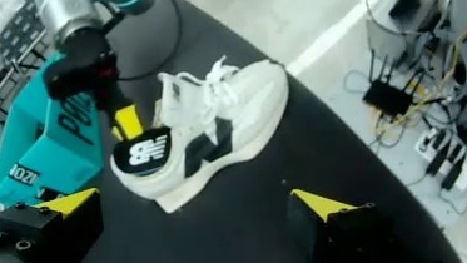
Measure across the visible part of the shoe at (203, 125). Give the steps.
Physical span: about 23.8 cm
Opposite edges: (157, 201), (239, 69)
Span in the image = sqrt((239 - 157)^2 + (201 - 69)^2) = 155 px
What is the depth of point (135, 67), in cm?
71.2
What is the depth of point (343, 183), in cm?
27.7
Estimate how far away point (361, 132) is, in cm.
89.1
